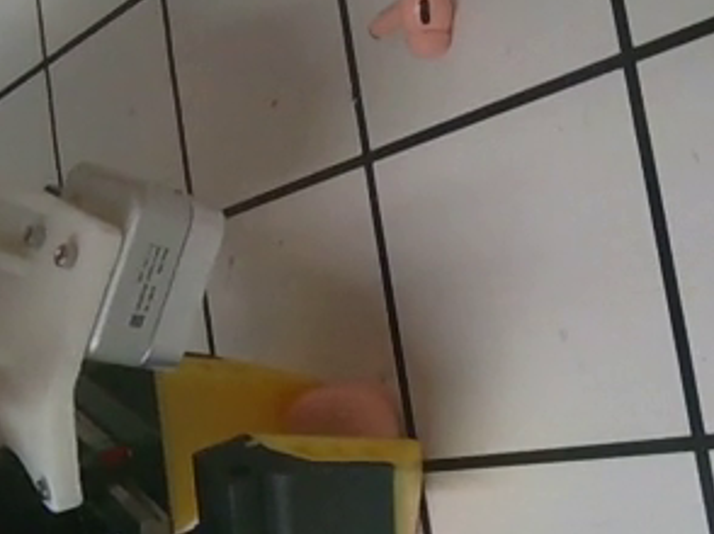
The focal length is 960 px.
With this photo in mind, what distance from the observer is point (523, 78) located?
0.267 metres

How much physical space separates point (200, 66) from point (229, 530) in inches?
8.09

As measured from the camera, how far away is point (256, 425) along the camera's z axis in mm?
300

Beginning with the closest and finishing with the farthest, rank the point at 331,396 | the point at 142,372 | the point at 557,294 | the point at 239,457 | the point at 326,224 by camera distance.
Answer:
the point at 239,457 < the point at 557,294 < the point at 142,372 < the point at 331,396 < the point at 326,224

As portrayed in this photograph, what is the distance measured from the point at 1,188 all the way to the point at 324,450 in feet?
0.324

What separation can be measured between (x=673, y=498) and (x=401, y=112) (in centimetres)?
14.3

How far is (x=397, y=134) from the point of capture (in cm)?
30.4

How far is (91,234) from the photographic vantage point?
8.47 inches

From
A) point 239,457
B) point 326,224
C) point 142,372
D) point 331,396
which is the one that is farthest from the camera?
point 326,224

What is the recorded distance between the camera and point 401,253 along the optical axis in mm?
304

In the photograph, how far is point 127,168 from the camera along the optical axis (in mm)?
421

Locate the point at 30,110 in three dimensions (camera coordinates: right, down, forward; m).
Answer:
(-0.155, -0.075, 0.484)

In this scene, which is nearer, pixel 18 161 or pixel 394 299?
pixel 394 299

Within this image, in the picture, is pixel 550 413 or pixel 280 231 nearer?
pixel 550 413

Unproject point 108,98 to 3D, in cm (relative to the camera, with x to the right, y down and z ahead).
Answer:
(-10.6, -7.2, 43.0)

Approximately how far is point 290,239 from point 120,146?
4.67 inches

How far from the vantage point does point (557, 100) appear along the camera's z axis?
259mm

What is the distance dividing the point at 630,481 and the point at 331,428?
0.096 meters

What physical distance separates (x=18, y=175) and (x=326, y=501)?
31.7 cm

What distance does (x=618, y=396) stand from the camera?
24.7 centimetres

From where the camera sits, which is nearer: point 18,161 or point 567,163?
point 567,163

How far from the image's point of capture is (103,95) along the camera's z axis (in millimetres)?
434

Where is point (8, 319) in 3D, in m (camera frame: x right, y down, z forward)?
(-0.077, 0.012, 0.227)
